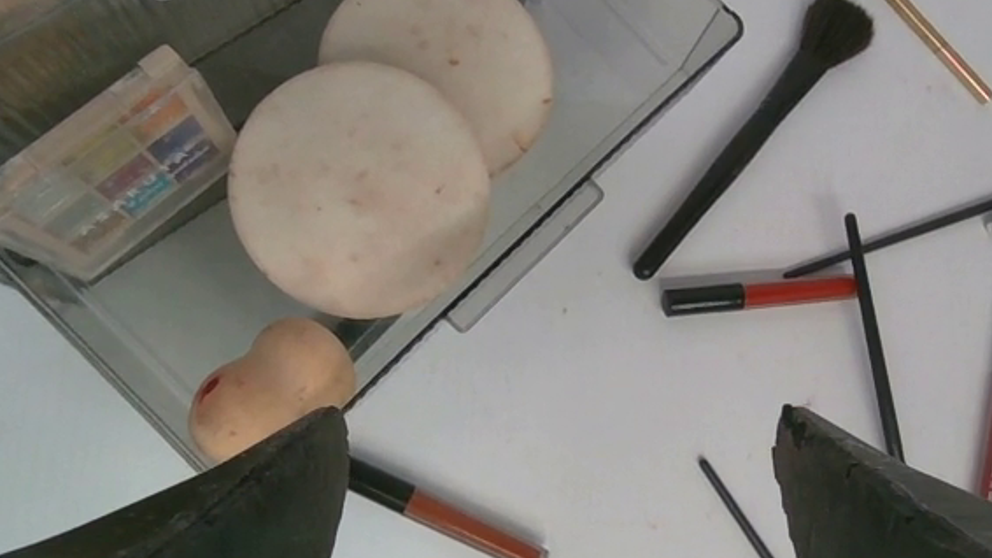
Q1. Suppose a sheet of paper hides the photo's right half. Would most of the red lip tube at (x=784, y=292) be hidden?
A1. Yes.

Q2. If I push the red lip tube from its left side, will it move toward the centre or away from the centre of the photo?
A2. Away from the centre.

